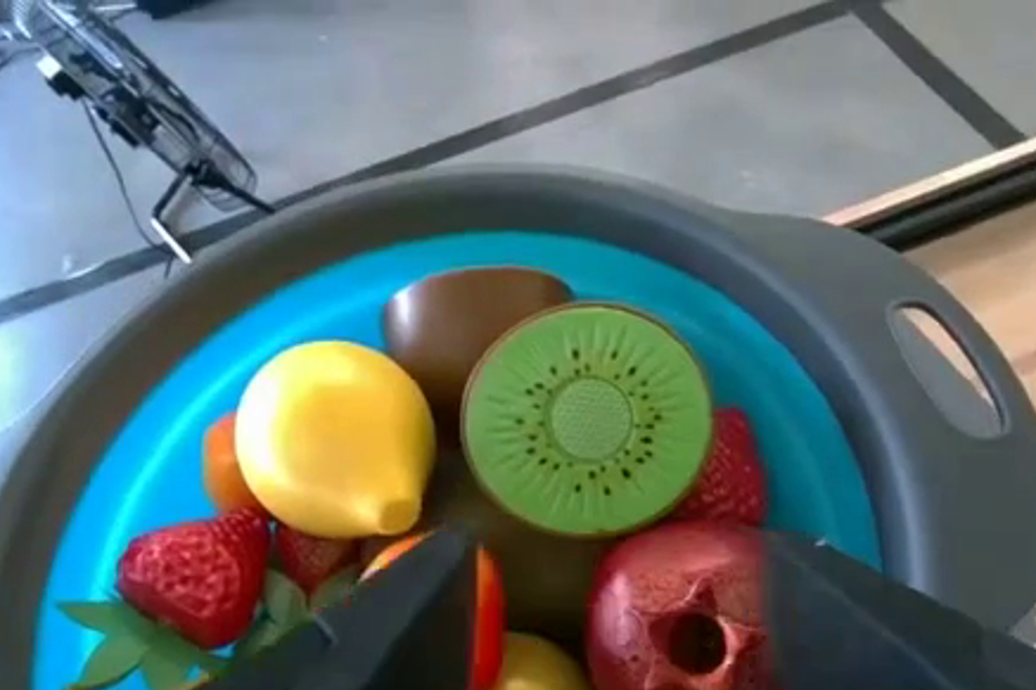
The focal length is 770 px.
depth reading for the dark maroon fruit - 141 mm
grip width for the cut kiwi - 51 mm
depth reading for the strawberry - 164 mm
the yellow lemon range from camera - 156 mm
